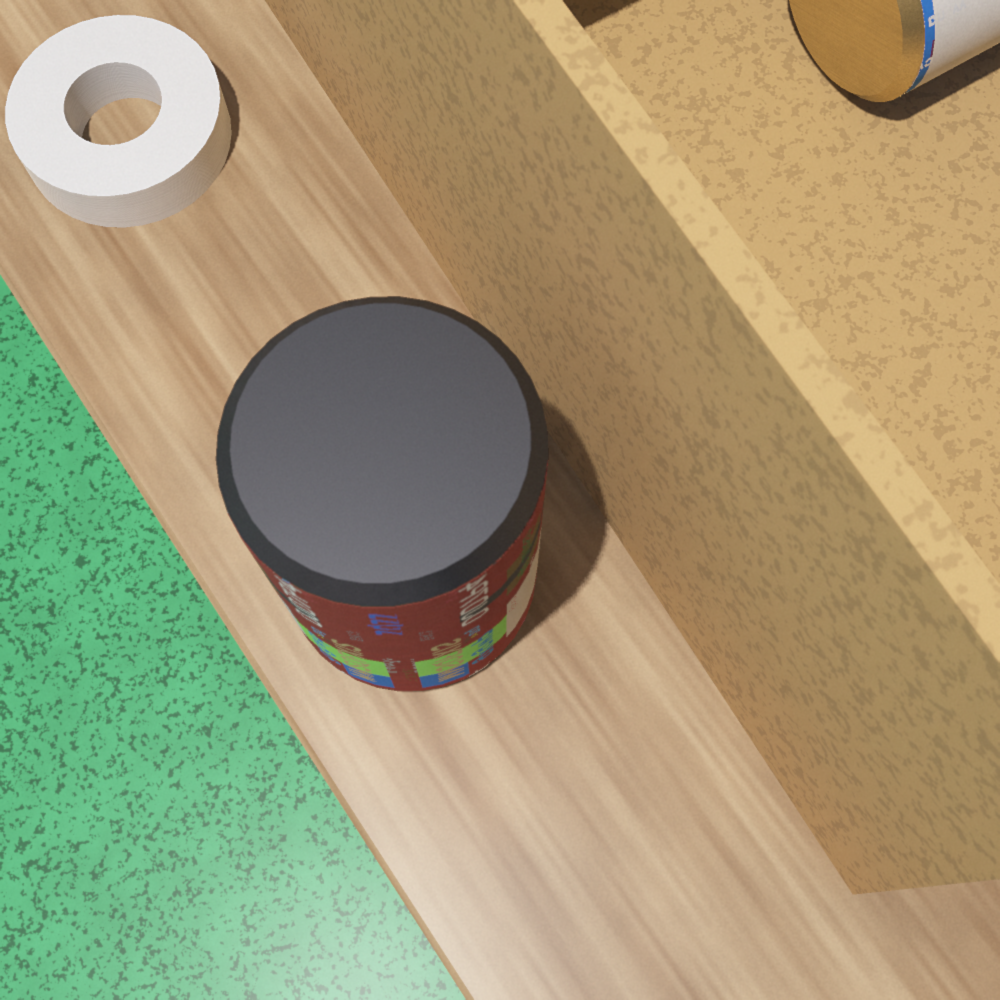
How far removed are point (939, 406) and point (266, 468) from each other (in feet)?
0.737

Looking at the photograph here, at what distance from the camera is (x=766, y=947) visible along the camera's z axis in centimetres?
35.0

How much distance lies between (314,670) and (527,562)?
0.094 meters

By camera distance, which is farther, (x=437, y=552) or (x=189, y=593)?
(x=189, y=593)

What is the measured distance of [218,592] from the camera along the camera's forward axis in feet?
1.253

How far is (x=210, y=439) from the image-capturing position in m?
0.398

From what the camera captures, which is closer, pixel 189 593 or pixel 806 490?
pixel 806 490

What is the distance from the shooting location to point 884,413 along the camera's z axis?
15.64 inches

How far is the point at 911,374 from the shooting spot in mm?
402

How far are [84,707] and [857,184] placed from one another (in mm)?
911

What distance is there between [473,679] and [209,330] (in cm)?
14.2

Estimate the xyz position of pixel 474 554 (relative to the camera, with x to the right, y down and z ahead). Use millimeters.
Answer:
(-5, 12, 272)

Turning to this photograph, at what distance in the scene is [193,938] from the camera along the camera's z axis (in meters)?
1.073

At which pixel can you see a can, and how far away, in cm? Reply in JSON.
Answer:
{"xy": [390, 486], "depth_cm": 27.6}

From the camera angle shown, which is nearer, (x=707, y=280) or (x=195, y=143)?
(x=707, y=280)

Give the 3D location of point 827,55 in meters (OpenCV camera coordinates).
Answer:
(0.110, -0.149, 0.426)

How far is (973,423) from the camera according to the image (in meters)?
0.396

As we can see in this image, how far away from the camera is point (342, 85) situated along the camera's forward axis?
0.410m
